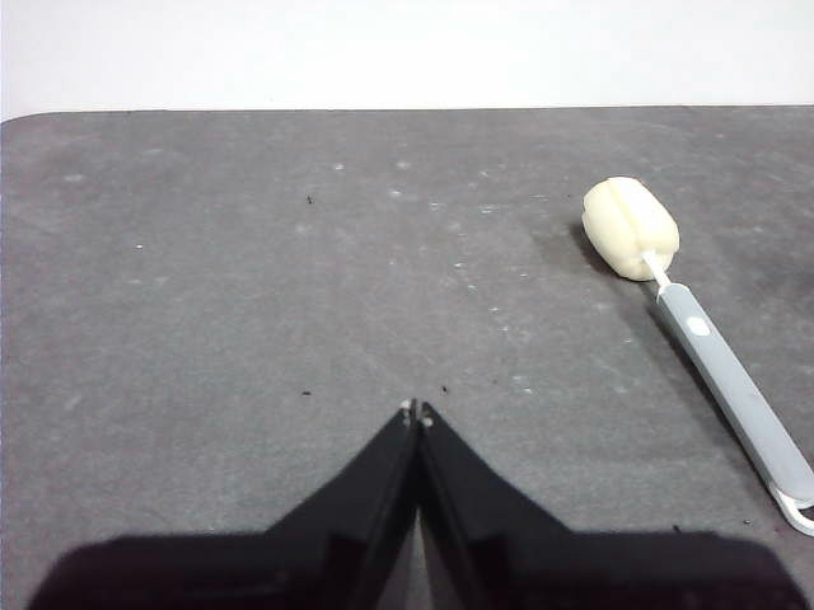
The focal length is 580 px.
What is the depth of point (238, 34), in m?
0.657
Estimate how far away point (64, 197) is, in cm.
48.5
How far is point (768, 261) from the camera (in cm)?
44.0
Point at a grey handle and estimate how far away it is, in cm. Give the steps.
Pixel: (765, 437)
Edges: (720, 405), (755, 383)
Span in the image = sqrt((755 - 720)**2 + (405 - 383)**2) = 41 px
Actual span ~ 2.0 cm
Depth = focal length * actual span / span in the image = 580 * 2.0 / 41 = 28.3 cm
